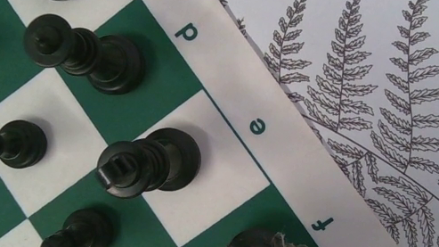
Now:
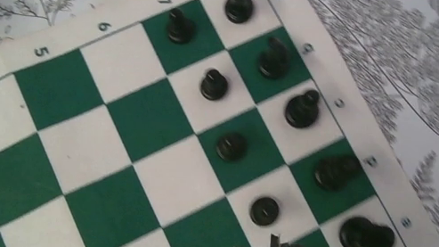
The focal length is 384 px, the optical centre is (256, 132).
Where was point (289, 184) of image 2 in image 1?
[60, 95]
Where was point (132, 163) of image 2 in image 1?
out of view
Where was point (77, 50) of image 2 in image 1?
out of view
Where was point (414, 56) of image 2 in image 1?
out of view
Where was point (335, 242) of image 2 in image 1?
hidden
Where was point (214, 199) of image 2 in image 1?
out of view
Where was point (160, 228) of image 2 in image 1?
out of view
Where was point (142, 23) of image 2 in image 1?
out of view
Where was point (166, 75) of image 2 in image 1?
out of view
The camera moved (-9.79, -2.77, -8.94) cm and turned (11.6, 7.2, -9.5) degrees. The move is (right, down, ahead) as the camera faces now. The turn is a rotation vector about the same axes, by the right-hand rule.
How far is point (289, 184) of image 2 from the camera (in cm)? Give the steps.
In image 1: (60, 95)
Lens distortion: small
Without the rotation = (60, 95) rotated by (-11.6, -7.2, 9.5) degrees = (0, 135)
Disparity in x = 0 − 289 = -289 px
Pixels from centre = 0 − 256 = -256 px
Depth = (focal length × move right − pixels from centre × move ahead) ÷ disparity = (384 × (-9.79) − (-256) × (-8.94)) ÷ (-289) = (-3759.36 − 2288.64) ÷ (-289) = -6048 ÷ (-289) = 20.9 cm
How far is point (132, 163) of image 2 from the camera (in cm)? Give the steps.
In image 1: out of view, so can't triangulate
Estimated depth ≈ 20.4 cm
